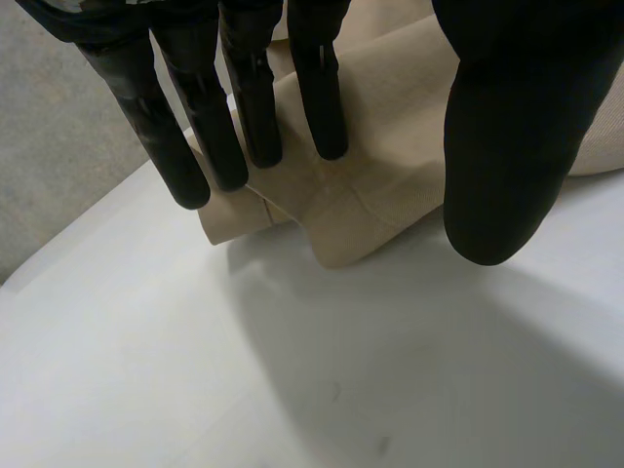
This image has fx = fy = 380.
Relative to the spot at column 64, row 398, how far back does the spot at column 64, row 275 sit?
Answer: 0.17 m.
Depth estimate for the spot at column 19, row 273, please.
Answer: 0.53 m.
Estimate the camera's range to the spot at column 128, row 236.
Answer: 0.36 m.
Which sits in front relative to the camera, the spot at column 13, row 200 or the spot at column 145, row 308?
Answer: The spot at column 145, row 308.
